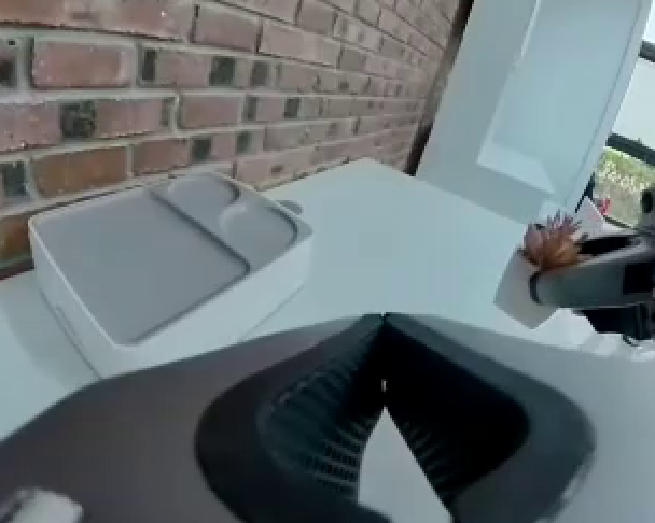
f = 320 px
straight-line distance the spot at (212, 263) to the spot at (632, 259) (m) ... 0.338
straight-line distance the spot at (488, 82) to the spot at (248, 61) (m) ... 1.111
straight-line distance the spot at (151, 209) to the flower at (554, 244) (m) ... 0.398
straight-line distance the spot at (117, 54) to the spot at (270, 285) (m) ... 0.297
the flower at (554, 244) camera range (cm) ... 19.3
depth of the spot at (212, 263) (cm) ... 31.9
